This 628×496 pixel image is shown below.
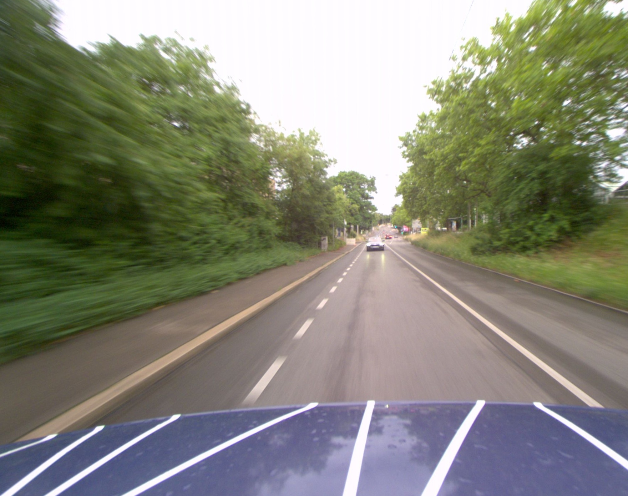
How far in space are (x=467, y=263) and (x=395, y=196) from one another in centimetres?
2983

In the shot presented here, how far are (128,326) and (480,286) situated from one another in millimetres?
9461

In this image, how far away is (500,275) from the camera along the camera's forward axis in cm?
1241

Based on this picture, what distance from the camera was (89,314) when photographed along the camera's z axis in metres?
5.64

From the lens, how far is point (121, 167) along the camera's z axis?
20.7ft

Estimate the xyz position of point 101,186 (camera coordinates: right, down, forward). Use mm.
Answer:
(-3883, -1163, 6944)

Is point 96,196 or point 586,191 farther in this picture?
point 586,191

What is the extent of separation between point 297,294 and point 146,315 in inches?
169

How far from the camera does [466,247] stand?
67.3 ft

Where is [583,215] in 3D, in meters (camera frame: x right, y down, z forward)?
(11.54, -1.35, 11.99)

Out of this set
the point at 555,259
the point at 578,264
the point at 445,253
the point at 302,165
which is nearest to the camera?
the point at 578,264

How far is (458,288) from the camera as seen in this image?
959cm

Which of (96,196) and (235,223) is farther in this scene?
(235,223)

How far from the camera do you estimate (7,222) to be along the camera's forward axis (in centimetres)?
719

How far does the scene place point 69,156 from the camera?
6120 millimetres

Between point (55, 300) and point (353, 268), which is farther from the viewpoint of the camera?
point (353, 268)

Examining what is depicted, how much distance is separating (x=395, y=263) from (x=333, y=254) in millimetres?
8686

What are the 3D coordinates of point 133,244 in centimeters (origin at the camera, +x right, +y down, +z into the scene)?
(-367, -7, 765)

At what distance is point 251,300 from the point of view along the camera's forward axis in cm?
839

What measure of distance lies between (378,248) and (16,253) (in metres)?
29.2

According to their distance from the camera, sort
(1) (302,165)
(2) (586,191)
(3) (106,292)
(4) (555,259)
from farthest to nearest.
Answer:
(1) (302,165)
(2) (586,191)
(4) (555,259)
(3) (106,292)

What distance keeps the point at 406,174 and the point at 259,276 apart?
35460 millimetres

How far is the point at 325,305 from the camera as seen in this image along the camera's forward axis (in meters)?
7.98
